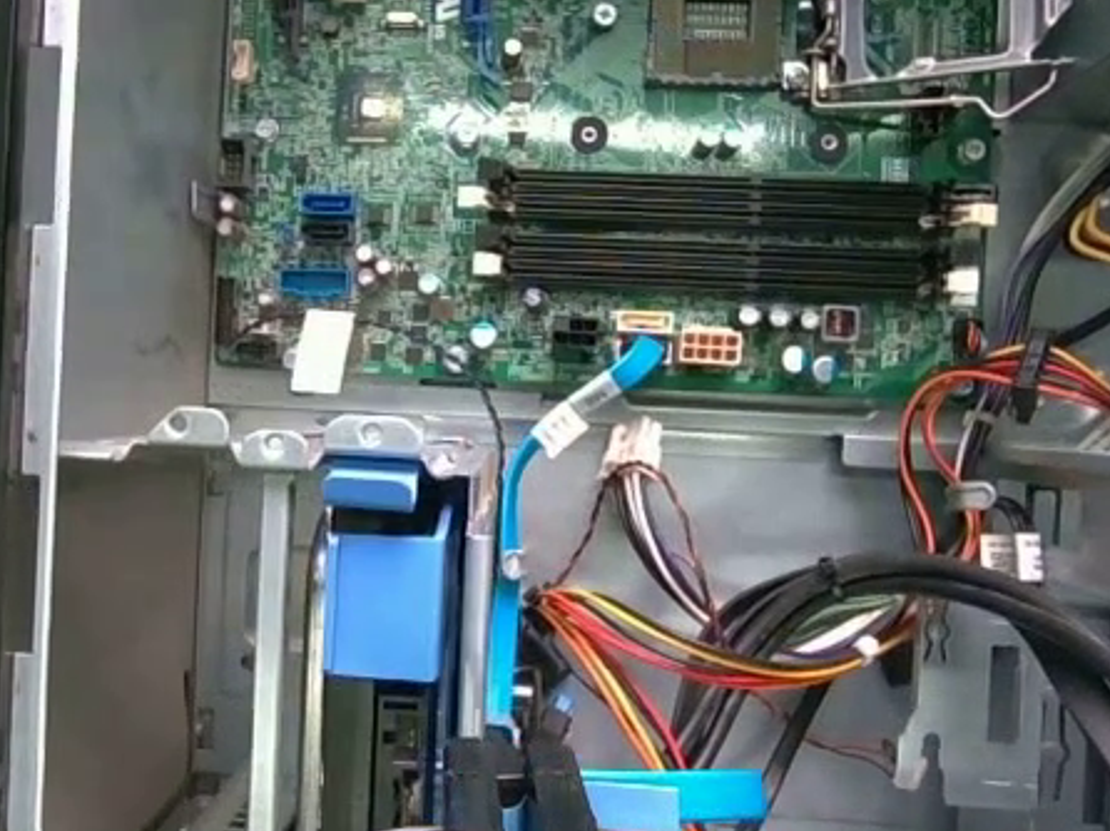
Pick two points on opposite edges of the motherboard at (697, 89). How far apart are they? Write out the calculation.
Actual size ≈ 23.1 cm
Edge pixels: (228, 70), (981, 101)
Size in pixels = √((981 - 228)² + (101 - 70)²) = 754 px
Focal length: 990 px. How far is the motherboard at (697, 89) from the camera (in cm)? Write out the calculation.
Depth = focal length · actual size / size in pixels = 990 · 23.1 / 754 = 30.3 cm
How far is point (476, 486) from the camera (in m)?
0.19
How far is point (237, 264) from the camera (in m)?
0.32
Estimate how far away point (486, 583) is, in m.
0.19
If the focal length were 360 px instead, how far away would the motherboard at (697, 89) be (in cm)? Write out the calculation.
Depth = focal length · actual size / size in pixels = 360 · 23.1 / 754 = 11.0 cm
